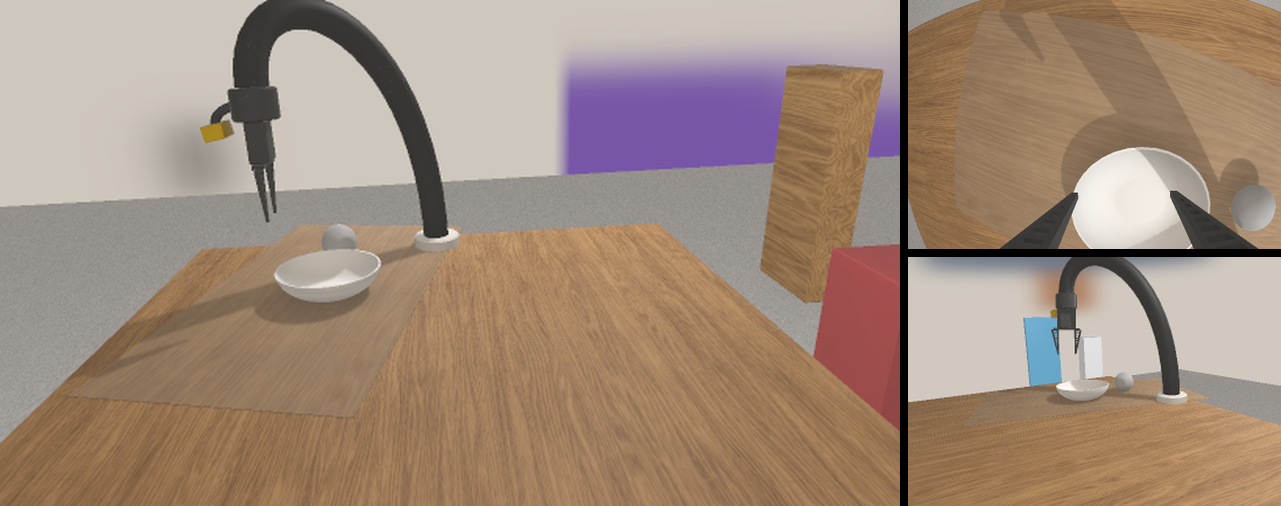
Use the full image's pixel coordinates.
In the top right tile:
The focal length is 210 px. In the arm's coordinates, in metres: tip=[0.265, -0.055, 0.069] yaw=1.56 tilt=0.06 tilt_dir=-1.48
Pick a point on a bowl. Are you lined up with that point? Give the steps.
Bowl: pixel (1137, 206)
Spot straight below the gripper: (1128, 153)
Gap right in the picture ≈ 0.011 m
Gap up in the picture ≈ -0.082 m
Picture right, in the arm's axes = (cos(yaw), sin(yaw)) = (cos(1.56), sin(1.56)) = (0.011, 1.000)
Picture up, in the arm's axes = (-sin(yaw), cos(yaw)) = (-1.000, 0.011)
Move = gap right * picture right + gap up * picture up = 0.011 * (0.011, 1.000) + (-0.082) * (-1.000, 0.011) = (0.082, 0.010) m
Target = tip + move = (0.265, -0.055) + (0.082, 0.010) = (0.347, -0.045) m
Length of the move = sqrt(0.082^2 + 0.010^2) = 0.083 m
Lined up (within 0.02 m)? 0.083 >= 0.02, so no
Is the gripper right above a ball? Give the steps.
Ball: pixel (1253, 207)
Spot straight below the gripper: (1128, 153)
Gap right in the picture ≈ 0.159 m
Gap up in the picture ≈ -0.066 m
Picture right, in the arm's axes = (cos(yaw), sin(yaw)) = (cos(1.56), sin(1.56)) = (0.011, 1.000)
Picture up, in the arm's axes = (-sin(yaw), cos(yaw)) = (-1.000, 0.011)
Move = gap right * picture right + gap up * picture up = 0.159 * (0.011, 1.000) + (-0.066) * (-1.000, 0.011) = (0.068, 0.158) m
Target = tip + move = (0.265, -0.055) + (0.068, 0.158) = (0.333, 0.103) m
Length of the move = sqrt(0.068^2 + 0.158^2) = 0.172 m
Lined up (within 0.02 m)? 0.172 >= 0.02, so no
